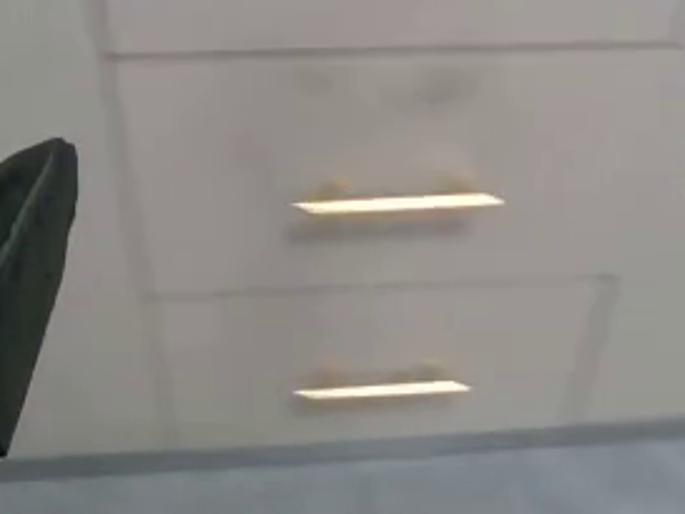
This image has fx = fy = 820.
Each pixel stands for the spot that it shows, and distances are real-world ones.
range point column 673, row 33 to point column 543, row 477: 48.6cm.
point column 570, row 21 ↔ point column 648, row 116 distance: 11.5cm.
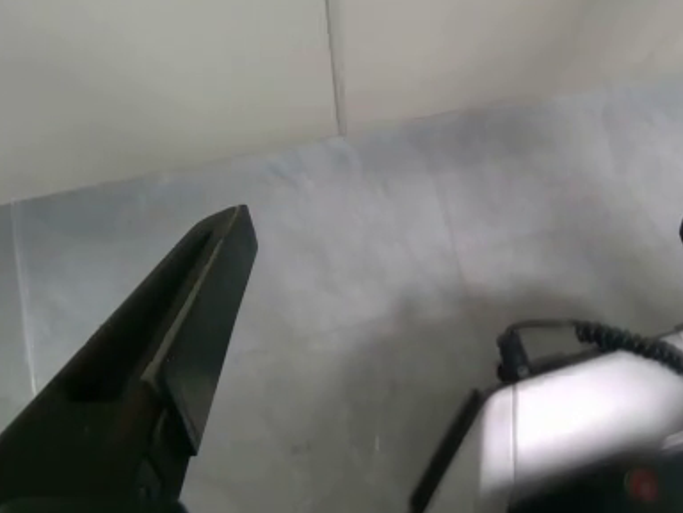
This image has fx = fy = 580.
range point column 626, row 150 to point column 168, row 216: 62.7cm.
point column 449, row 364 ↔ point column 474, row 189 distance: 23.2cm.
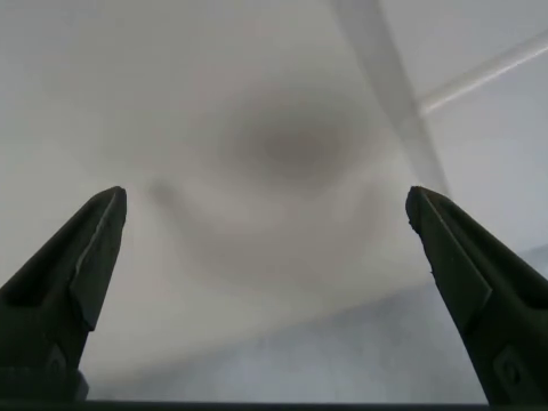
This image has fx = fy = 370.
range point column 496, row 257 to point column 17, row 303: 10.5cm.
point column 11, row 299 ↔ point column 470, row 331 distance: 10.3cm.
